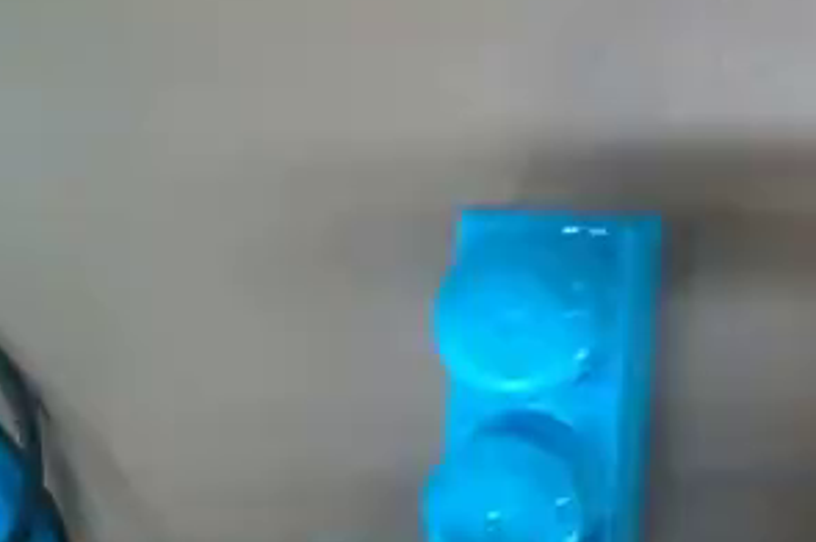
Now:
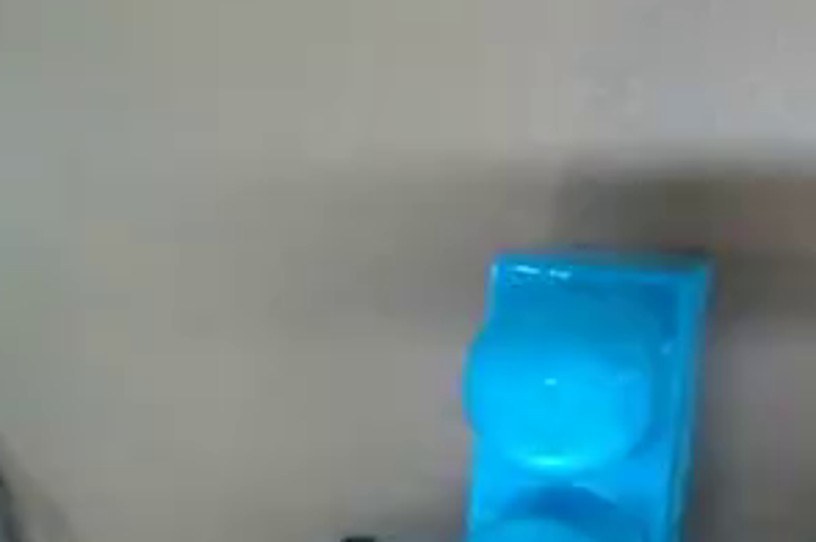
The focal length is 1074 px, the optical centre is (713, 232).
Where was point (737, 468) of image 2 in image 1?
[708, 408]
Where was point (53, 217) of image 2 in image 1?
[91, 180]
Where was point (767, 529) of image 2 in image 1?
[735, 462]
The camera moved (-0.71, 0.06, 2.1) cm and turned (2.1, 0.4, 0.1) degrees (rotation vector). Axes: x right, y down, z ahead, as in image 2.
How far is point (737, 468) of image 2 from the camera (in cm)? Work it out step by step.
Same point in image 1: (708, 408)
Lens distortion: small
With the camera's turn undone = (708, 408) rotated by (-2.1, -0.4, -0.1) degrees = (701, 449)
Shift in x = 701 - 737 = -36 px
Pixels from centre = 701 - 713 = -12 px
Depth = (focal length · move right - pixels from centre · move ahead) / shift = (1074 · (-0.71) - (-12) · 2.1) / (-36) = (-762.54 - (-25.2)) / (-36) = -737.34 / (-36) = 20.5 cm
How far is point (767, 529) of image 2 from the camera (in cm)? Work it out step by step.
Same point in image 1: (735, 462)
Lens distortion: small
With the camera's turn undone = (735, 462) rotated by (-2.1, -0.4, -0.1) degrees = (728, 503)
Shift in x = 728 - 767 = -39 px
Pixels from centre = 728 - 713 = 15 px
Depth = (focal length · move right - pixels from centre · move ahead) / shift = (1074 · (-0.71) - 15 · 2.1) / (-39) = (-762.54 - 31.5) / (-39) = -794.04 / (-39) = 20.4 cm
